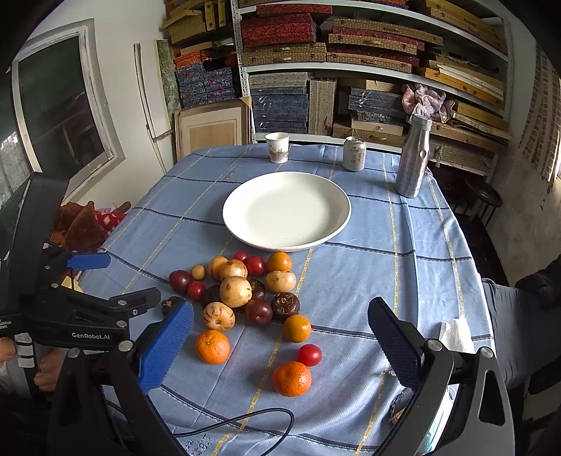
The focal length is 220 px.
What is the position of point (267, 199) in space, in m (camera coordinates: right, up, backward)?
(-0.034, 0.090, -0.486)

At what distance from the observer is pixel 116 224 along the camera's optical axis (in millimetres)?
684

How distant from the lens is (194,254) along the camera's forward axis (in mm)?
395

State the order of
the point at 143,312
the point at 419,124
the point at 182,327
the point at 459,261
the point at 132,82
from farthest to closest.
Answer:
1. the point at 132,82
2. the point at 419,124
3. the point at 459,261
4. the point at 143,312
5. the point at 182,327

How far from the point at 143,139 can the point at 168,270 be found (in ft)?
4.578

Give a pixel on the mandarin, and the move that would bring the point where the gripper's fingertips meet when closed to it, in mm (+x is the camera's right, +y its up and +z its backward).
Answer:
[292,378], offset (10, -117, -74)

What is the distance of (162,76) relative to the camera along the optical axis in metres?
1.107

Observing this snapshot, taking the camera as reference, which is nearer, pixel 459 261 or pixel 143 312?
pixel 143 312

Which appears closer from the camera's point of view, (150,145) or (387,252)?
(387,252)

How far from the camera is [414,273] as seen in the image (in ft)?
1.025

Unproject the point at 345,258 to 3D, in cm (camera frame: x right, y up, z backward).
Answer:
(11.1, -3.3, -36.4)

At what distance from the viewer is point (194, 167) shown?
2.189 ft

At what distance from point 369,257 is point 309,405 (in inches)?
10.28

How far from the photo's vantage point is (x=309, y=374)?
21.2 centimetres

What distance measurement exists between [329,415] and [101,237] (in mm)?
931

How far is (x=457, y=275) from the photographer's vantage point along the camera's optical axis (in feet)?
0.980

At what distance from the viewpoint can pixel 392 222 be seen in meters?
0.419

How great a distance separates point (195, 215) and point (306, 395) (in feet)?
1.418
